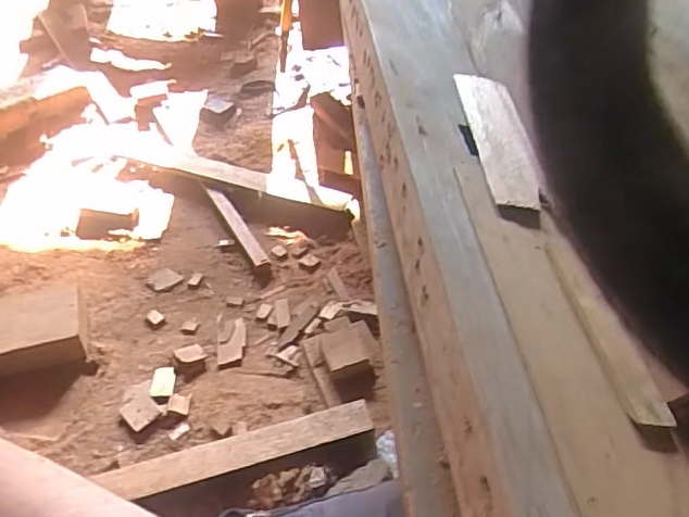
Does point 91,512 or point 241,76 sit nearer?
point 91,512

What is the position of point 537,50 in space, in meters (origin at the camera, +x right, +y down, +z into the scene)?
(0.210, -0.226, 0.669)

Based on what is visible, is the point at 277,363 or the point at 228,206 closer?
the point at 277,363

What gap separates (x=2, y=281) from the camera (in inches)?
37.63

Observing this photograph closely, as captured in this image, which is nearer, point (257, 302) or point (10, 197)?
point (257, 302)

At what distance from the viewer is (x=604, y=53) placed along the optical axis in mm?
619

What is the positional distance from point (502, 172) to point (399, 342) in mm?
184

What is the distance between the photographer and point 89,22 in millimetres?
1741

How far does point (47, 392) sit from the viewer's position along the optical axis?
826mm

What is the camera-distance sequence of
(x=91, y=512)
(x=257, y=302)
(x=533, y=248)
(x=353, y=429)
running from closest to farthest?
(x=91, y=512) < (x=533, y=248) < (x=353, y=429) < (x=257, y=302)

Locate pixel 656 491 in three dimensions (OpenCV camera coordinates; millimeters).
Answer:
(178, 133, 350)

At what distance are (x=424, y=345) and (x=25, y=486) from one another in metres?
0.26

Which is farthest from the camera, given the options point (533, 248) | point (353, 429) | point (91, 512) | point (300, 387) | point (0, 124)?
point (0, 124)

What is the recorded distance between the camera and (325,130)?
47.07 inches

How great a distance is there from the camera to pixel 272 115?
1270mm

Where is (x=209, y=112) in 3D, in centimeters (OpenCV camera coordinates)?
(-29.1, -31.5, 132.4)

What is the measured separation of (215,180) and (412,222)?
26.68 inches

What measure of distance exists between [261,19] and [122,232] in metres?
0.84

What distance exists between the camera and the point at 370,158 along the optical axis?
62.4 centimetres

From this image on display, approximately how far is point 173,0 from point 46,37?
421 mm

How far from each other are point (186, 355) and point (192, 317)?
7.7 centimetres

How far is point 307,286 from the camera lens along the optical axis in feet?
3.04

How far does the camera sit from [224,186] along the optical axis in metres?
1.10
